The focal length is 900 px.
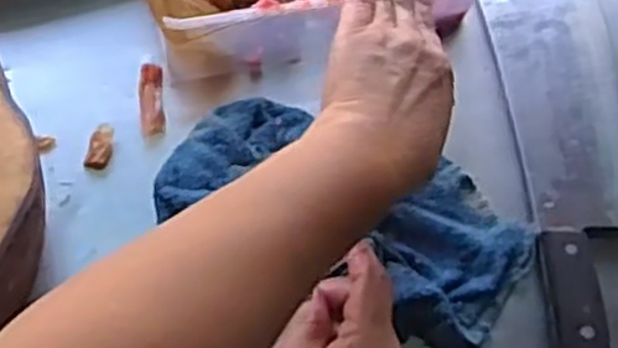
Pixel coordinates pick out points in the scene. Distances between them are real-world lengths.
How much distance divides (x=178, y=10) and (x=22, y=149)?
140 mm

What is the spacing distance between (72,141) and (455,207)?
0.256 meters

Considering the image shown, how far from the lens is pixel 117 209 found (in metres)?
0.574

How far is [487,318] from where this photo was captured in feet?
1.840

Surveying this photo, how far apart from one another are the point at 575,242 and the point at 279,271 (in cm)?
26.4

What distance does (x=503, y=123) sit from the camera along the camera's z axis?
63.7cm

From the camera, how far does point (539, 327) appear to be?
565 millimetres

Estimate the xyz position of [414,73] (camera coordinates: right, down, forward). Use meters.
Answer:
(0.058, -0.056, 0.502)

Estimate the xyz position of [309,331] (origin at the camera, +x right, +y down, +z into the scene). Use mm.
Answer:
(-1, 84, 495)

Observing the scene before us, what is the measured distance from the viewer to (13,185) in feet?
1.542

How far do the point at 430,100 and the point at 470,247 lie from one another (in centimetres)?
11.7

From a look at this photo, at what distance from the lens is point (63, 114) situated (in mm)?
610

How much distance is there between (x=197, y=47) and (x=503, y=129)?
21.8 centimetres

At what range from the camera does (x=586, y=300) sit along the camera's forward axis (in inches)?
21.74

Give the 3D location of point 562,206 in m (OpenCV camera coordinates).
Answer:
(0.162, 0.020, 0.594)

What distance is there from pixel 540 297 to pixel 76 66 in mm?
349

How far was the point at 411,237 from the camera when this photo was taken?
1.891 ft

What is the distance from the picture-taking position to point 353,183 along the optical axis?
43.9 cm
